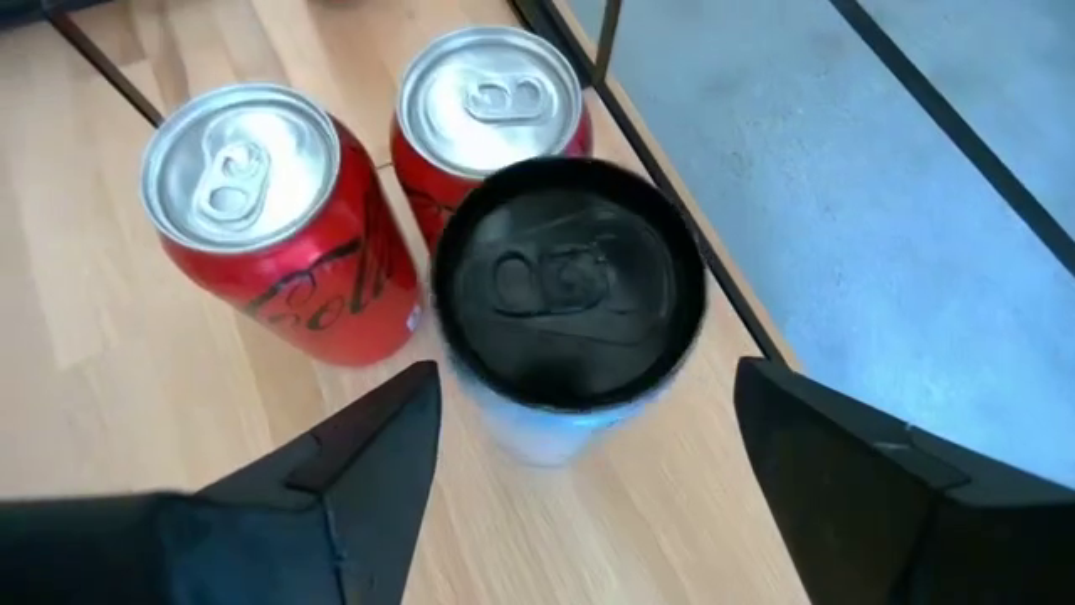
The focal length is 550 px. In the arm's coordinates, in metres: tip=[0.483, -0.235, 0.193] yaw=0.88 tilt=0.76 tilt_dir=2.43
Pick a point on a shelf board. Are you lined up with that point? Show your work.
Shelf board: pixel (84, 320)
Going straight down, the gripper lands at: (588, 393)
Offset right in the picture ≈ -0.258 m
Offset up in the picture ≈ 0.081 m
Picture right, in the arm's axes = (cos(yaw), sin(yaw)) = (cos(0.88), sin(0.88)) = (0.637, 0.771)
Picture up, in the arm's axes = (-sin(yaw), cos(yaw)) = (-0.771, 0.637)
Move = offset right × picture right + offset up × picture up = -0.258 × (0.637, 0.771) + 0.081 × (-0.771, 0.637) = (-0.227, -0.147) m
New position = tip + move = (0.483, -0.235) + (-0.227, -0.147) = (0.256, -0.382) m
Length of the move = √((-0.227)² + (-0.147)²) = 0.270 m
Lined up (within 0.02 m)? 0.270 ≥ 0.02, so no
